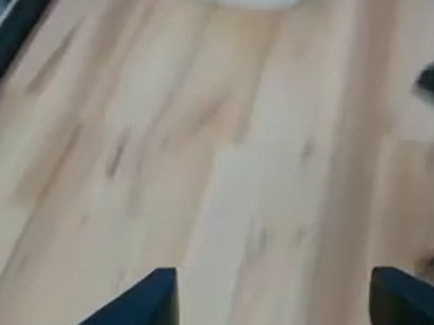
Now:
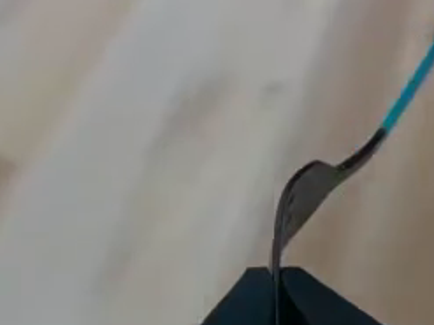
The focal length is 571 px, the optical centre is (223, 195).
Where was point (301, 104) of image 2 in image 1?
[317, 240]
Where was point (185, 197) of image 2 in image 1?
[261, 309]
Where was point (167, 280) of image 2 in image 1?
out of view
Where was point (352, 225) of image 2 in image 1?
[356, 311]
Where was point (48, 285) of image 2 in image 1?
out of view
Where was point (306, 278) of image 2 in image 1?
on the gripper
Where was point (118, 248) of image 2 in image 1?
out of view
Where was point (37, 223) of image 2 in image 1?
out of view
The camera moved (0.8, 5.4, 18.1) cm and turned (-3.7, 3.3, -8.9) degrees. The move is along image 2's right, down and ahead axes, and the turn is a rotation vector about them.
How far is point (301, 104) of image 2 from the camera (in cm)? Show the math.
Match in image 1: (317, 240)
Lens distortion: small
Without the rotation = (317, 240) rotated by (3.7, -3.3, 8.9) degrees = (278, 214)
Shift in y = 214 - 104 = 110 px
Pixels from centre = 214 - 195 = 19 px
Depth = (focal length * move down - pixels from centre * move ahead) / shift = (571 * 5.4 - 19 * 18.1) / 110 = (3083.4 - 343.9) / 110 = 2739.5 / 110 = 24.9 cm
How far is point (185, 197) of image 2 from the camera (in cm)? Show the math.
Match in image 1: (261, 309)
Lens distortion: small
Without the rotation = (261, 309) rotated by (3.7, -3.3, 8.9) degrees = (213, 273)
Shift in y = 273 - 197 = 76 px
Pixels from centre = 273 - 195 = 78 px
Depth = (focal length * move down - pixels from centre * move ahead) / shift = (571 * 5.4 - 78 * 18.1) / 76 = (3083.4 - 1411.8) / 76 = 1671.6 / 76 = 22.0 cm
